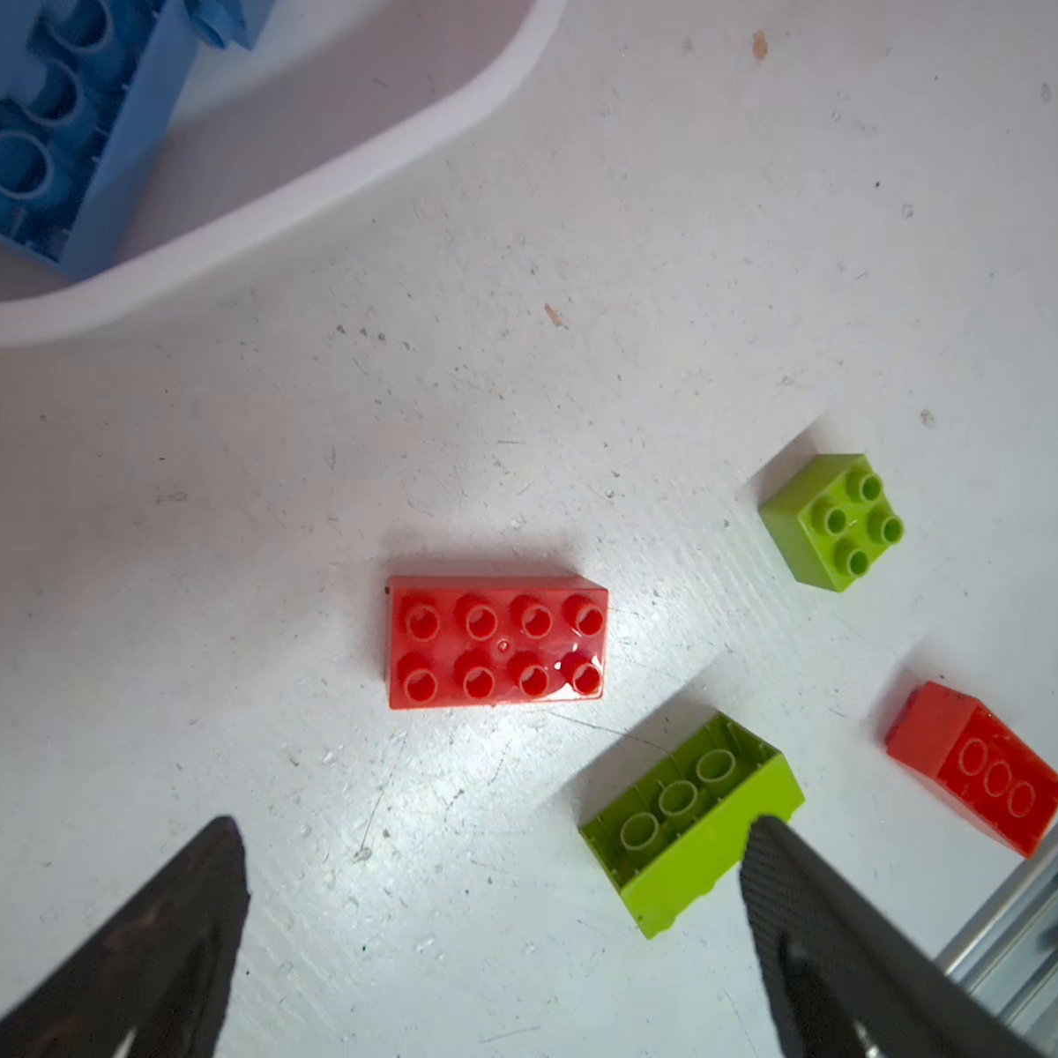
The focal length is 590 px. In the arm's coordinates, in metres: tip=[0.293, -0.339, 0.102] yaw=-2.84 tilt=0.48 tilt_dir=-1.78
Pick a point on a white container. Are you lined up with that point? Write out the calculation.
White container: pixel (346, 49)
Where the gripper would land: (427, 708)
Gap right in the image ≈ -0.019 m
Gap up in the image ≈ 0.166 m
Image right, in the arm's axes = (cos(yaw), sin(yaw)) = (cos(-2.84), sin(-2.84)) = (-0.955, -0.297)
Image up, in the arm's axes = (-sin(yaw), cos(yaw)) = (0.297, -0.955)
Move = gap right × image right + gap up × image up = -0.019 × (-0.955, -0.297) + 0.166 × (0.297, -0.955) = (0.067, -0.153) m
Goal = tip + move = (0.293, -0.339) + (0.067, -0.153) = (0.360, -0.492) m
Length of the move = √(0.067² + (-0.153)²) = 0.167 m
Lined up (within 0.02 m)? 0.167 ≥ 0.02, so no
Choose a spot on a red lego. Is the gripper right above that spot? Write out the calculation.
Red lego: pixel (958, 747)
Where the gripper would land: (427, 708)
Gap right in the image ≈ 0.193 m
Gap up in the image ≈ -0.032 m
Image right, in the arm's axes = (cos(yaw), sin(yaw)) = (cos(-2.84), sin(-2.84)) = (-0.955, -0.297)
Image up, in the arm's axes = (-sin(yaw), cos(yaw)) = (0.297, -0.955)
Move = gap right × image right + gap up × image up = 0.193 × (-0.955, -0.297) + (-0.032) × (0.297, -0.955) = (-0.194, -0.027) m
Goal = tip + move = (0.293, -0.339) + (-0.194, -0.027) = (0.099, -0.366) m
Length of the move = √((-0.194)² + (-0.027)²) = 0.196 m
Lined up (within 0.02 m)? 0.196 ≥ 0.02, so no
